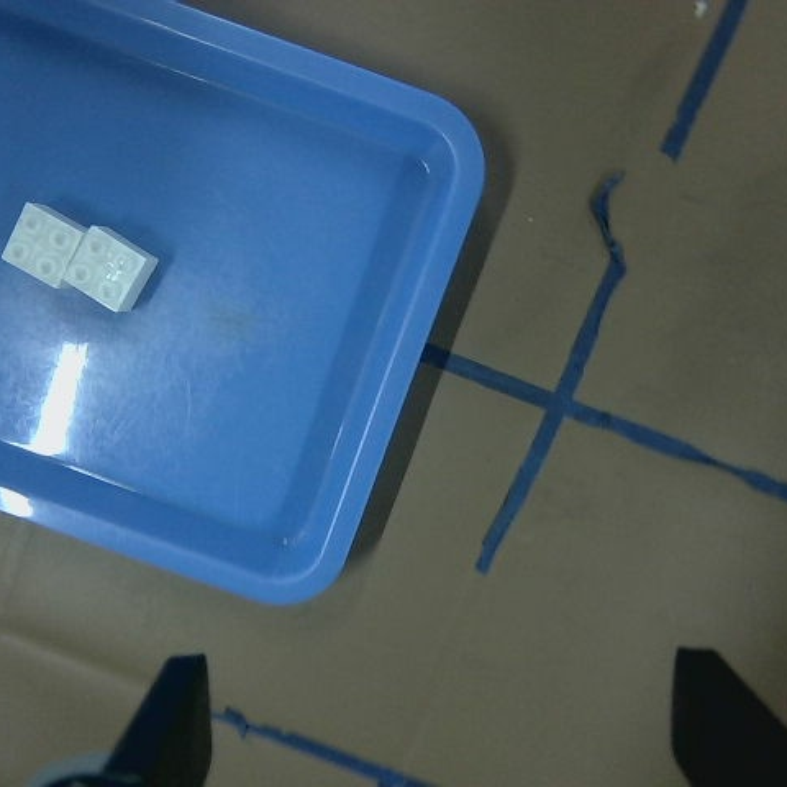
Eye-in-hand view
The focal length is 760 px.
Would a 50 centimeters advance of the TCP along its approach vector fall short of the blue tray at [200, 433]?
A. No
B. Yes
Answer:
A. No
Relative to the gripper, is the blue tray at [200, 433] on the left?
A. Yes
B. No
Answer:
A. Yes
